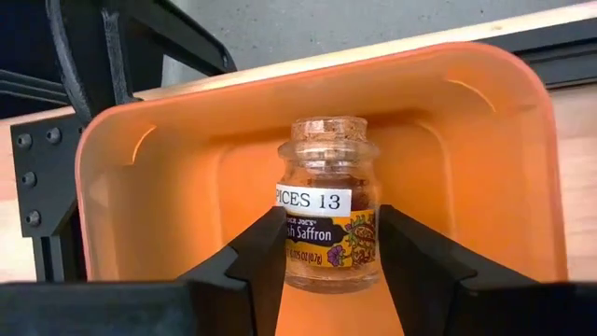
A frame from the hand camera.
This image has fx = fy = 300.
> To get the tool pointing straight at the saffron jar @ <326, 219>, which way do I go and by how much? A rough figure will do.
0 cm to the left / 1 cm up
